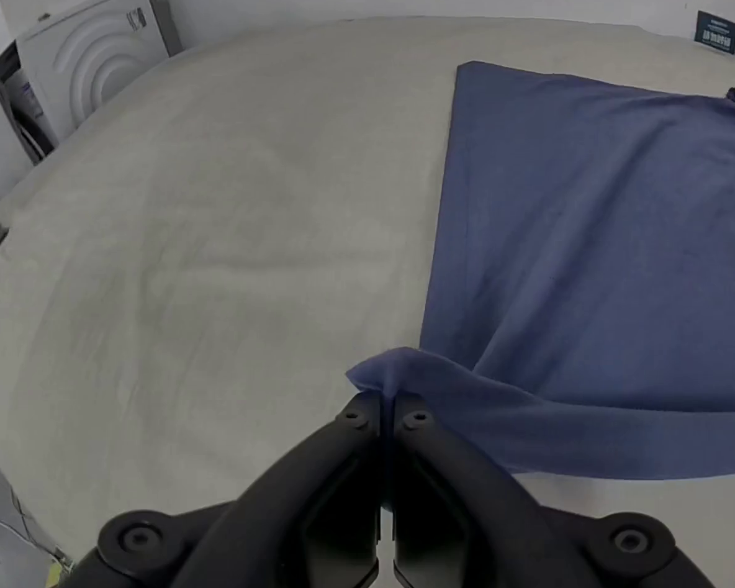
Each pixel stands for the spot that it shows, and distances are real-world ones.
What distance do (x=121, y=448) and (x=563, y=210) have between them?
330 mm

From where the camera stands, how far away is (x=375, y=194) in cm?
26.6

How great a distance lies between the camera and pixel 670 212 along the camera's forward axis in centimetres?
19.6

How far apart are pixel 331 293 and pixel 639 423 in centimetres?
18.8

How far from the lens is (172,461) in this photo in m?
0.17

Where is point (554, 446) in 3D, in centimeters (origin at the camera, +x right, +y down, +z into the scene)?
(8.4, 7.3, 13.9)

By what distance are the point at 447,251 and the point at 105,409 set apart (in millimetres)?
253

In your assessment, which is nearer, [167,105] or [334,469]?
[334,469]

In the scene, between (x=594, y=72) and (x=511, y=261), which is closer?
(x=511, y=261)

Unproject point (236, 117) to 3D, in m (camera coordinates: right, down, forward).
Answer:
(-0.179, -0.229, 0.407)

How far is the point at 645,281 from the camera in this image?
0.574ft

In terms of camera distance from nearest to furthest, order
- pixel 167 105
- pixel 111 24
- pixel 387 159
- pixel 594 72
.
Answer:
pixel 387 159, pixel 594 72, pixel 167 105, pixel 111 24

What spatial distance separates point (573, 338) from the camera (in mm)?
169

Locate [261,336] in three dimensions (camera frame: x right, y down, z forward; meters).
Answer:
(-0.063, 0.026, 0.206)

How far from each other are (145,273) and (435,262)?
231mm

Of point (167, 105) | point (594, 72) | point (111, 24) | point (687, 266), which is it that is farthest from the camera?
point (111, 24)

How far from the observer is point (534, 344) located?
0.17 m

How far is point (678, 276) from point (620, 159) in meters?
0.12

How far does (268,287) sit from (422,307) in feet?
0.33

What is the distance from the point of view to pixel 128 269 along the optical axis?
26.4cm

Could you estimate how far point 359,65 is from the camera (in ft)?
1.50

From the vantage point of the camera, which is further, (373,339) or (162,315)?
(162,315)

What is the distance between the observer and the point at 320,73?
18.06 inches
